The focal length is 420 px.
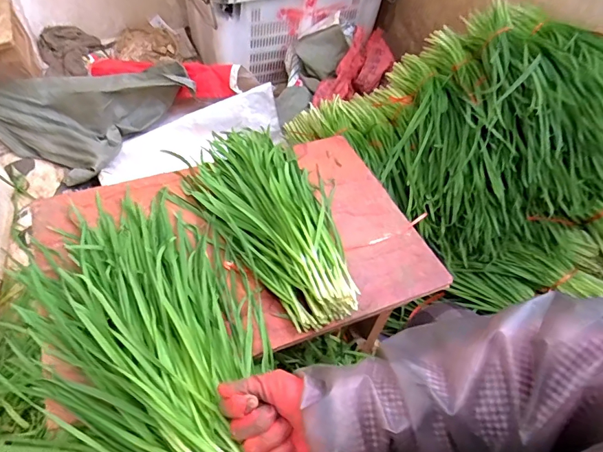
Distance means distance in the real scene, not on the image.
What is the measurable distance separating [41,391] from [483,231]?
2.724ft

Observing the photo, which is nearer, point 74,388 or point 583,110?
point 74,388

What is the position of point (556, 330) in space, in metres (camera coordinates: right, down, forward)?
(0.206, 0.085, 0.359)

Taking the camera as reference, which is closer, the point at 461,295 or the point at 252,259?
the point at 252,259

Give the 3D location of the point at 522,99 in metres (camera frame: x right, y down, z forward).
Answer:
(0.430, -0.249, 0.860)

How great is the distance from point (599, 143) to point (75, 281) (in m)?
0.952

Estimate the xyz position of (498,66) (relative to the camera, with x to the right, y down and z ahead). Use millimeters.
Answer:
(409, -332, 914)

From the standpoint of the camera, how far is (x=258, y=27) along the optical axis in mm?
1432

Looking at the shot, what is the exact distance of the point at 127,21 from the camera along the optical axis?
69.02 inches

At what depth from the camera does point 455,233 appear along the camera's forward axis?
0.923m

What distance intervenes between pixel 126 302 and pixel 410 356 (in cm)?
35.3

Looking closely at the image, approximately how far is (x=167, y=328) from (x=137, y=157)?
872 mm

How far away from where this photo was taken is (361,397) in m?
0.407

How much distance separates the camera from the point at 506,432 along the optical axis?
37.9 cm

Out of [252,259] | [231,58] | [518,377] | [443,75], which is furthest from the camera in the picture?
[231,58]

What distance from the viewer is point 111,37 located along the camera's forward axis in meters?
1.687

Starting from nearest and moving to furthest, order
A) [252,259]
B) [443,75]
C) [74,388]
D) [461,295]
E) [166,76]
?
[74,388] < [252,259] < [461,295] < [443,75] < [166,76]

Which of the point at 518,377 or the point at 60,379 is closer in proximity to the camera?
the point at 518,377

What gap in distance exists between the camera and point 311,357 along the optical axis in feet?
2.528

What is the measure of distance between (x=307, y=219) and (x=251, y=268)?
11.5 cm

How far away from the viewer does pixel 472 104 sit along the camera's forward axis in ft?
3.066

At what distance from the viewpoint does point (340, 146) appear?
885 mm

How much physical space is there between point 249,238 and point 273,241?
0.146 ft
